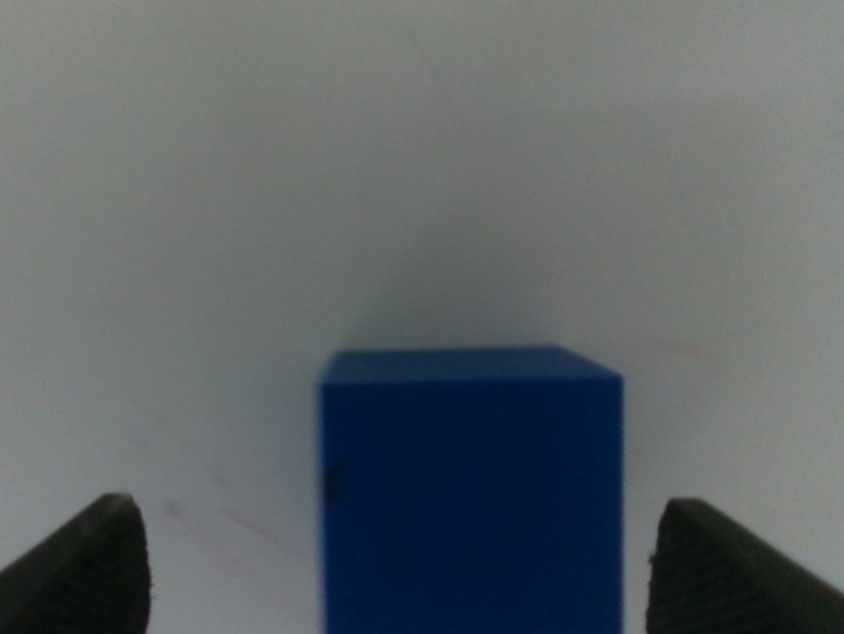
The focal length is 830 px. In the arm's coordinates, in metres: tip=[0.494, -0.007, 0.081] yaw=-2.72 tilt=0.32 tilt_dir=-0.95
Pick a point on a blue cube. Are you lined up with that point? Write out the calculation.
Blue cube: at (470, 499)
Where the gripper would land: (404, 519)
Gap right in the picture ≈ 0.011 m
Gap up in the picture ≈ 0.003 m
Picture right, in the arm's axes = (cos(yaw), sin(yaw)) = (cos(-2.72), sin(-2.72)) = (-0.912, -0.409)
Picture up, in the arm's axes = (-sin(yaw), cos(yaw)) = (0.409, -0.912)
Move = gap right × picture right + gap up × picture up = 0.011 × (-0.912, -0.409) + 0.003 × (0.409, -0.912) = (-0.009, -0.007) m
Target = tip + move = (0.494, -0.007) + (-0.009, -0.007) = (0.485, -0.014) m
Length of the move = √((-0.009)² + (-0.007)²) = 0.011 m
Lined up (within 0.02 m)? 0.011 < 0.02, so yes
